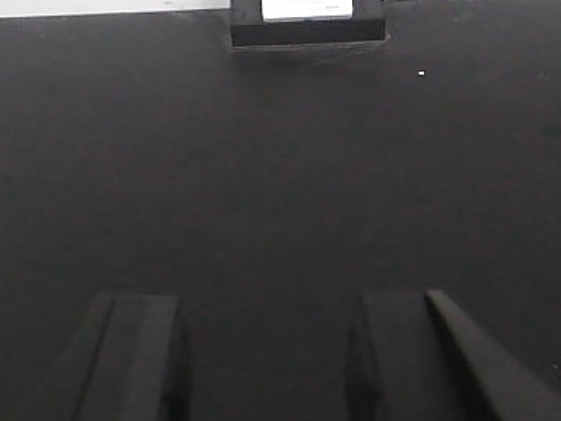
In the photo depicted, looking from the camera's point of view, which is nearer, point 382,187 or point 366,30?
point 382,187

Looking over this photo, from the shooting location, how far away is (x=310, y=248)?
1.662 ft

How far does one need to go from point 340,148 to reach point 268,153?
5.5 cm

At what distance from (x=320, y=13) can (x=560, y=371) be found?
1.323 feet

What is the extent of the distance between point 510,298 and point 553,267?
0.041 meters

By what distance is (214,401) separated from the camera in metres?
0.420

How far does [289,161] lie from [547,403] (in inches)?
19.53

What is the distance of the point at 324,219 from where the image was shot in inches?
20.75

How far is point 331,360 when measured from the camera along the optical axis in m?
0.436

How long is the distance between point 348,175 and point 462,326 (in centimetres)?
46.1

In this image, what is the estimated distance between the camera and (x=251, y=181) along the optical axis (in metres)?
0.564

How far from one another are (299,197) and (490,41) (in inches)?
11.00

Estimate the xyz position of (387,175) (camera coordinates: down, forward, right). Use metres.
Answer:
(-0.026, 0.560, 0.077)

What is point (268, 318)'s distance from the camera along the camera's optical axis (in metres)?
0.462

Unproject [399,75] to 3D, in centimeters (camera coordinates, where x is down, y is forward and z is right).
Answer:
(-11.8, 66.8, 10.4)

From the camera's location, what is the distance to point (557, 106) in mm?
616

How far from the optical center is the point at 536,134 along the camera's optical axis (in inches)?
23.17

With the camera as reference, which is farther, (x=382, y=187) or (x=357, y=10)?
(x=357, y=10)

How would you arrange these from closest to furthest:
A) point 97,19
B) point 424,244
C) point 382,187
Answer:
point 424,244
point 382,187
point 97,19

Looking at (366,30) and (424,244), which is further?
(366,30)

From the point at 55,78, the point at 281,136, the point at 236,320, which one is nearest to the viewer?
the point at 236,320

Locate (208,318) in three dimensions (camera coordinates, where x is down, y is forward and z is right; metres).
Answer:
(0.064, 0.464, -0.043)

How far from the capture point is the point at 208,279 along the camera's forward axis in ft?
1.605
